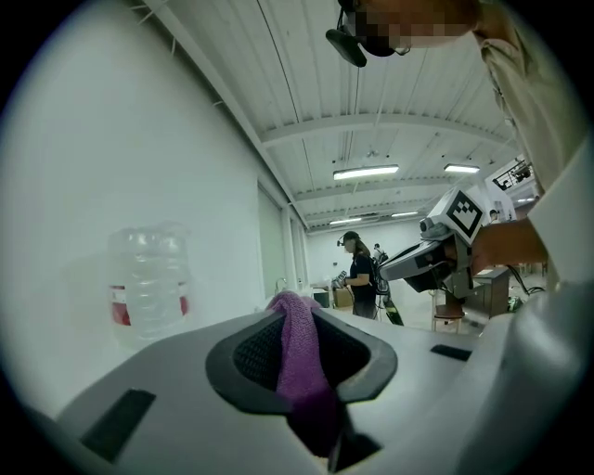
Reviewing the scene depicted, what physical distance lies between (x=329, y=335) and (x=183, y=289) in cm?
51.0

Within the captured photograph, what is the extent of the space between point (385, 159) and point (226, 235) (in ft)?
10.225

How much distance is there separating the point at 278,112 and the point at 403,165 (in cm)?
284.5

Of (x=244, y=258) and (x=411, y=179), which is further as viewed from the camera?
(x=411, y=179)

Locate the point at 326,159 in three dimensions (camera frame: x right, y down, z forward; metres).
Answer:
(0.533, -1.493, 2.364)

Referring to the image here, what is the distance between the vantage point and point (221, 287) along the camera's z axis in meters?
0.978

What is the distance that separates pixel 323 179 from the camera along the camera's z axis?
9.941ft

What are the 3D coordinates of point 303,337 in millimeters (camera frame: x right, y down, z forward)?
(4, 70, 87)

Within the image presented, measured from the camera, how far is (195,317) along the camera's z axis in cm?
67.5

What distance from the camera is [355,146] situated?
6.701 feet

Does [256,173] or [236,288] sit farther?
[256,173]

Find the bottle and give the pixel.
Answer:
[148, 284]

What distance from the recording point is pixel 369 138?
1862mm

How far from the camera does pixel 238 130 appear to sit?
151.7cm

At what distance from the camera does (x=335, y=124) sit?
1453 mm

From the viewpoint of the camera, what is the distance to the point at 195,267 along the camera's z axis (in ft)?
2.549

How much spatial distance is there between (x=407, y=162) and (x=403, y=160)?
0.215 m

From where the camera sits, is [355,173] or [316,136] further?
[355,173]

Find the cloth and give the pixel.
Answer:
(303,357)
